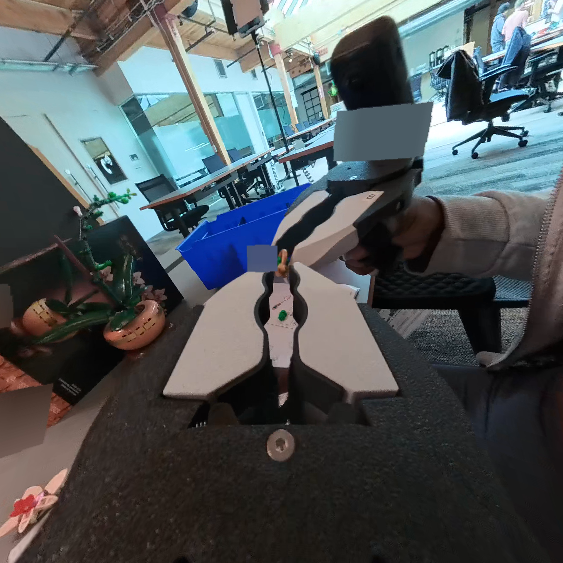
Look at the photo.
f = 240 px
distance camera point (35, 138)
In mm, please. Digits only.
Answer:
3630
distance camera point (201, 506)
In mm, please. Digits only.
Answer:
42
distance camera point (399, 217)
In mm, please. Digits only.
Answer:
206
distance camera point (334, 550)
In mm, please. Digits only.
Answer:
37
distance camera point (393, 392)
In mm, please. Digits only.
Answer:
64
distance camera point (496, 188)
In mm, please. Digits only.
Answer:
1803
